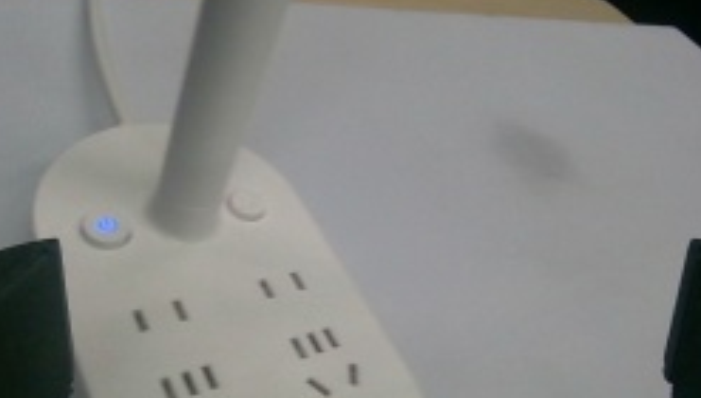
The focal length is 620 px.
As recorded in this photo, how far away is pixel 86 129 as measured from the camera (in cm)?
26.6

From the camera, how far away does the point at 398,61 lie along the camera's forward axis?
1.363ft

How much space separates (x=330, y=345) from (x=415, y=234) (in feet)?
0.37

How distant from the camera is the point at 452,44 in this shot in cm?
46.4

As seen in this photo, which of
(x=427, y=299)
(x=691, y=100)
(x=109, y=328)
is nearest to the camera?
(x=109, y=328)

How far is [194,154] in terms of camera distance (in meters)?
0.18

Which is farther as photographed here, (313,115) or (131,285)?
(313,115)

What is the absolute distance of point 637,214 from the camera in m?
0.39

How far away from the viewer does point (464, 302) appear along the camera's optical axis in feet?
0.92

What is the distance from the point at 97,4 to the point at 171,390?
0.24 meters

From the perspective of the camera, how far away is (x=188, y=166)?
18.7 cm

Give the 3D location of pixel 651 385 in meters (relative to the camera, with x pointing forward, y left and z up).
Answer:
(0.289, -0.138, -0.086)

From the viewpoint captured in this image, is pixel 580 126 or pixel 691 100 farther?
pixel 691 100

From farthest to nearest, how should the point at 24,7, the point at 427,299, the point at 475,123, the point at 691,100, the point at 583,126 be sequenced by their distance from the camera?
the point at 691,100 → the point at 583,126 → the point at 475,123 → the point at 24,7 → the point at 427,299

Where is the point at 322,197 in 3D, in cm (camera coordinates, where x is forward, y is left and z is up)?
(29.3, 1.4, 0.0)

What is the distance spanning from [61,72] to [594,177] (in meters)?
0.32

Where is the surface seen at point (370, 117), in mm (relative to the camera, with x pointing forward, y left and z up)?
(355, -11, 46)

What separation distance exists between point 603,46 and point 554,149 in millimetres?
217

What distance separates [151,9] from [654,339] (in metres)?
0.32

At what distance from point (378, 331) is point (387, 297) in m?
0.05

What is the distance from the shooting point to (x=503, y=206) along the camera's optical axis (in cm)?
34.4

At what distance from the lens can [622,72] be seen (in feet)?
1.79

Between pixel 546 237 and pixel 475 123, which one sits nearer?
pixel 546 237
